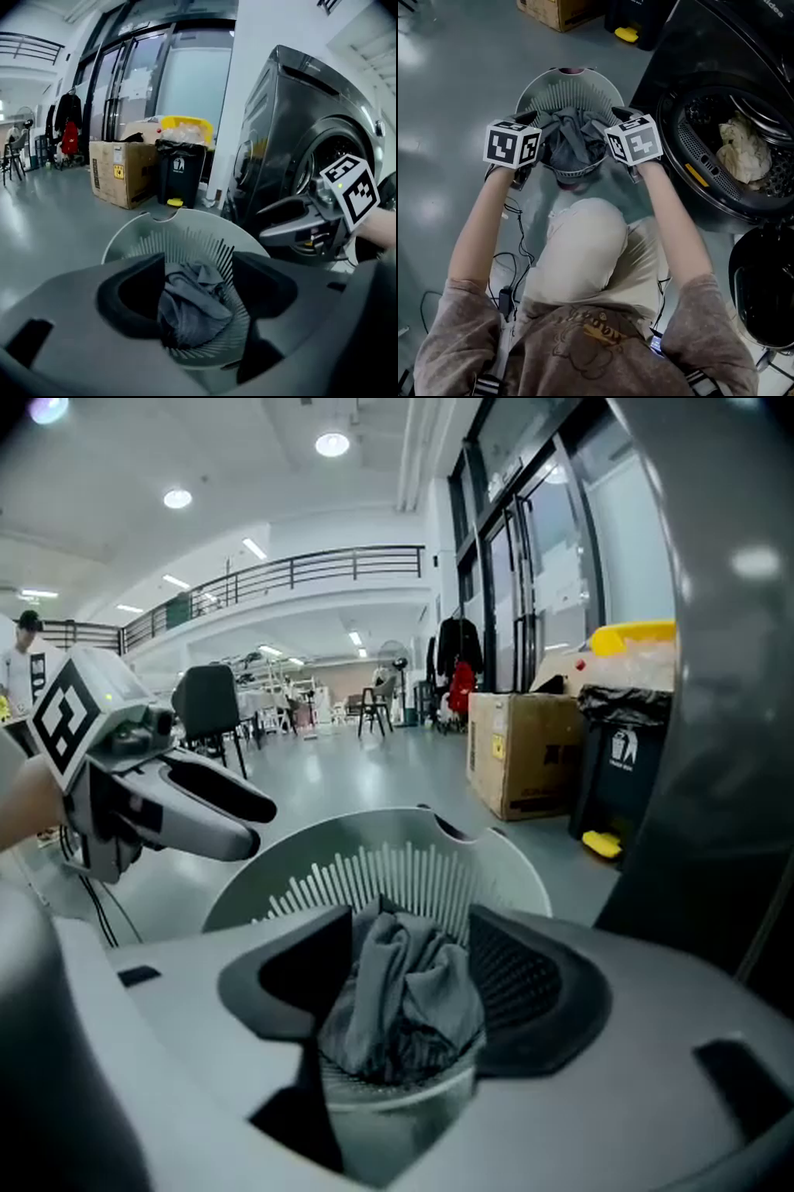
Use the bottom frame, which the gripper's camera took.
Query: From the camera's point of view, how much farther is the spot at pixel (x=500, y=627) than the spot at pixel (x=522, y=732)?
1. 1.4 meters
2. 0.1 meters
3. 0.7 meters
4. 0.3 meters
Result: 1
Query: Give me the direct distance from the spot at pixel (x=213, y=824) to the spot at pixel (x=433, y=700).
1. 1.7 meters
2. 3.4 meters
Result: 2
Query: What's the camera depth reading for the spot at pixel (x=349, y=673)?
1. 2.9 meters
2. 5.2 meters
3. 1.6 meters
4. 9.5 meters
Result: 2
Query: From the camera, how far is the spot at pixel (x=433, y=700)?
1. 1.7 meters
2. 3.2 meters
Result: 2
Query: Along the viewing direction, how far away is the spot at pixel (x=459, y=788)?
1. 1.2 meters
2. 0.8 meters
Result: 1
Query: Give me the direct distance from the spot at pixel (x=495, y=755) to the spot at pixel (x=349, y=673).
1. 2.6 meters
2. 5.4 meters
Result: 2
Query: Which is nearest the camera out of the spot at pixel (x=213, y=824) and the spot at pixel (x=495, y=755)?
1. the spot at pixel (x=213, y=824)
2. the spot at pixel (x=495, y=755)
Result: 1
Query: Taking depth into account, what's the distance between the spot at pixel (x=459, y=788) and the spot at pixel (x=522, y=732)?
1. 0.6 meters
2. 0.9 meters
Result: 1
